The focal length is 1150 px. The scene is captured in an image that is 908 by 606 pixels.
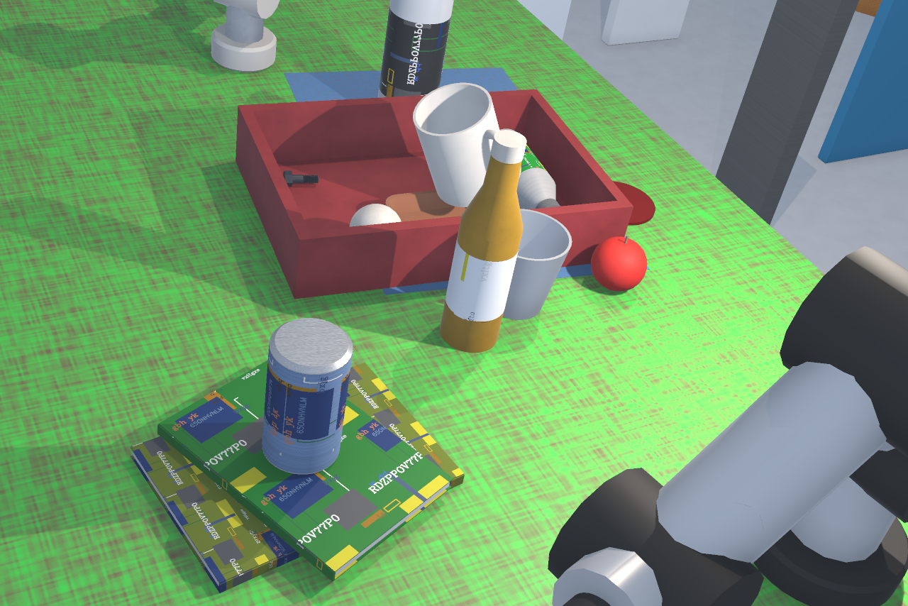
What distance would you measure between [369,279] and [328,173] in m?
0.216

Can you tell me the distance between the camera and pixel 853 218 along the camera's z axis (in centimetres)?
312.6

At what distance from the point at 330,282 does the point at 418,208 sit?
186 mm

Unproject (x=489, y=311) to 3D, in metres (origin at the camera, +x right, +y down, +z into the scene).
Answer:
(0.035, 0.009, 1.122)

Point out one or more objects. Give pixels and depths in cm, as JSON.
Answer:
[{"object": "mug", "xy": [460, 150], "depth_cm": 122.4}, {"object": "book", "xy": [312, 504], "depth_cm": 93.9}]

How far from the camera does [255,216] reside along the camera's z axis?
1275 mm

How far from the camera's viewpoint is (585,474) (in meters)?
1.046

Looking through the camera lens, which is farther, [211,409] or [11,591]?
[211,409]

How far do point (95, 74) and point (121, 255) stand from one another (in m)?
0.380

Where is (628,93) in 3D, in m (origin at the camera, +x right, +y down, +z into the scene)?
(0.531, -0.636, 3.495)

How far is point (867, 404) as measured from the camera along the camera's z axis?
78.5cm

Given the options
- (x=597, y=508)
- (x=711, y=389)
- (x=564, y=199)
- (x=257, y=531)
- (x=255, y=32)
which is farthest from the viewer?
(x=255, y=32)

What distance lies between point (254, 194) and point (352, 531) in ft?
1.619

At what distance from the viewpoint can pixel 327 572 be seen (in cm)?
89.6

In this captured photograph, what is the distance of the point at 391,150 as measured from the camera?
1410 millimetres

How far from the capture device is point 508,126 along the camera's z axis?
1.455 meters

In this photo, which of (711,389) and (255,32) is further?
(255,32)

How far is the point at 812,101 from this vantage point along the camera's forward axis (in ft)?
8.942
